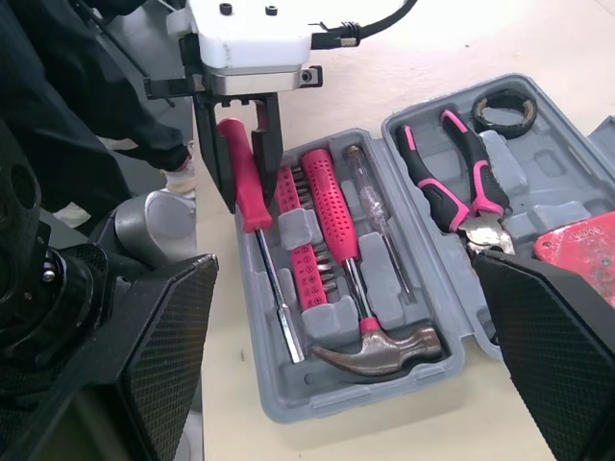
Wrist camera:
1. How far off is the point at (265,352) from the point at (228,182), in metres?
0.116
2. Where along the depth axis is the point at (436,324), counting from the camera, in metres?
0.215
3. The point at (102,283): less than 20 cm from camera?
no
